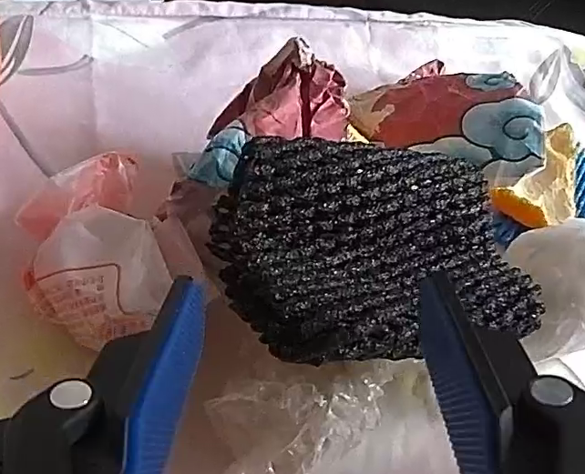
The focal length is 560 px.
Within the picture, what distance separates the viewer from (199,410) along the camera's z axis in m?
0.185

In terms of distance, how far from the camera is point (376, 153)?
179mm

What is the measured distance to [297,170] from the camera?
0.166 m

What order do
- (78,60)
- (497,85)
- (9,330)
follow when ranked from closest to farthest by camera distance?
(9,330), (497,85), (78,60)

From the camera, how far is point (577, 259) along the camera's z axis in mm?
187

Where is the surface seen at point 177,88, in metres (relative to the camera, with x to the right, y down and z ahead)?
(-0.061, -0.076, 0.282)

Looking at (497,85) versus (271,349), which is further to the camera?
(497,85)

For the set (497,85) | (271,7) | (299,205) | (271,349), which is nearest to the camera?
(271,349)

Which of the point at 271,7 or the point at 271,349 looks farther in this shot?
the point at 271,7

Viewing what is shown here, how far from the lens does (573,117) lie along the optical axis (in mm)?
331

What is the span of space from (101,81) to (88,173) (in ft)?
0.341

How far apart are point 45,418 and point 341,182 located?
0.116 metres

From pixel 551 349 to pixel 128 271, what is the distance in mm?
148

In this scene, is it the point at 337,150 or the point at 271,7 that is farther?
the point at 271,7

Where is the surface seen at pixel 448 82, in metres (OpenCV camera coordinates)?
(0.075, -0.073, 0.255)

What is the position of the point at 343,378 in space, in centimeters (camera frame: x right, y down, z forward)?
(1.5, 4.1, 16.0)

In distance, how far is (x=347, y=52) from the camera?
0.321m

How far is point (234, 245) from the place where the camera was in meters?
0.156

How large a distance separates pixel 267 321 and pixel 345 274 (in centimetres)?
2.9

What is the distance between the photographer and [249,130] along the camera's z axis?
190mm

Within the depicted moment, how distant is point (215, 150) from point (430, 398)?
12.1cm

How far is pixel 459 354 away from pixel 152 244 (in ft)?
0.336

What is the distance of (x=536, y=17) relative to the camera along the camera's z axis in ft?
2.403
